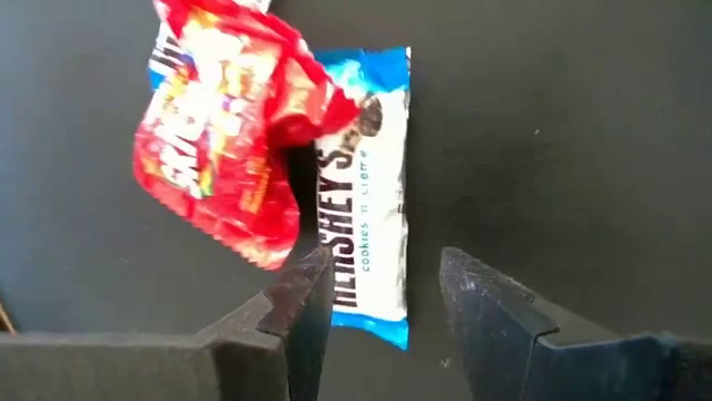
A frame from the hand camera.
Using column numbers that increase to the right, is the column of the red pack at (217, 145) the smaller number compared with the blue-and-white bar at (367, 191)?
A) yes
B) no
A
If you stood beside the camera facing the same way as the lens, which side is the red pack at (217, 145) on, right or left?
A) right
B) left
B
